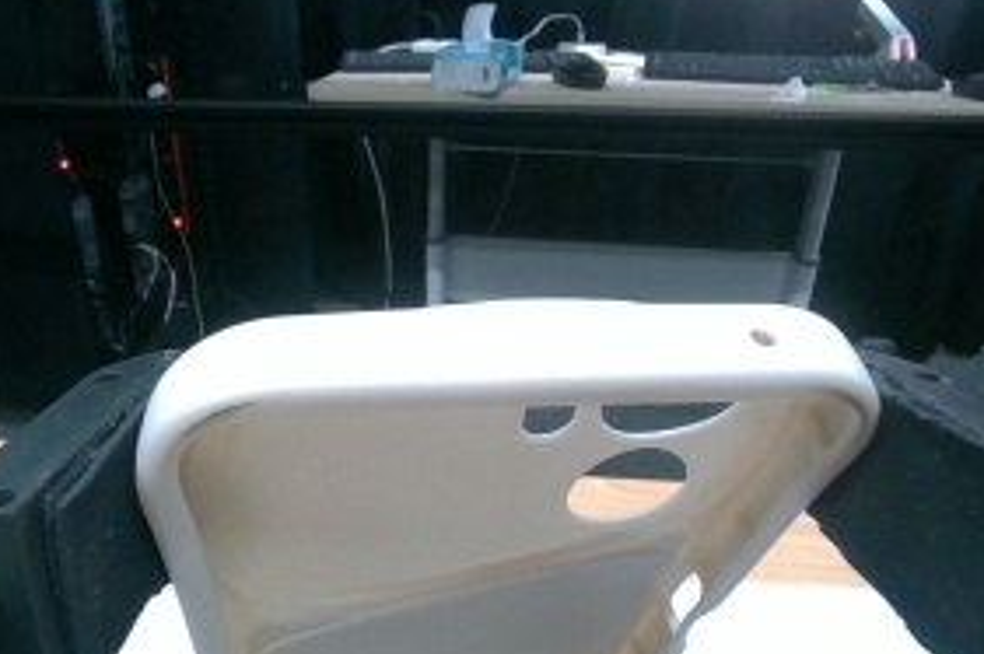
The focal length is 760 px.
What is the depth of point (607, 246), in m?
1.64
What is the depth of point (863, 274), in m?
1.97
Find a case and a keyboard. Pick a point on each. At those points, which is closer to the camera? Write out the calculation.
Case: at (442, 617), depth ≈ 10.3 cm
Keyboard: at (768, 68), depth ≈ 121.6 cm
Comparison: 10.3 < 121.6
Closer: case
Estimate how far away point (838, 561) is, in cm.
35.1
